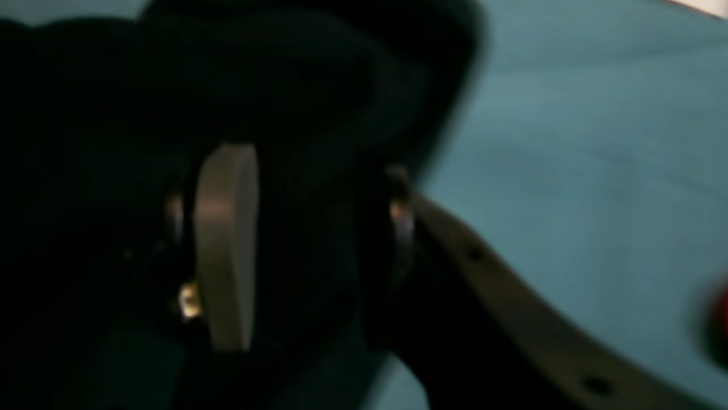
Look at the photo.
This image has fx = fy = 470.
Along the camera's viewing axis, the t-shirt at <7, 198> is 0.169 m out.
Relative to the camera, pixel <210, 239> sits at a depth of 0.081 m.
Taking depth into account, pixel <581, 217> and the t-shirt at <7, 198> are 0.242 m apart.
From the viewpoint of this photo, pixel <123, 152> is 0.175 m away.
From the look of it, pixel <581, 217> is 0.224 m from the camera.
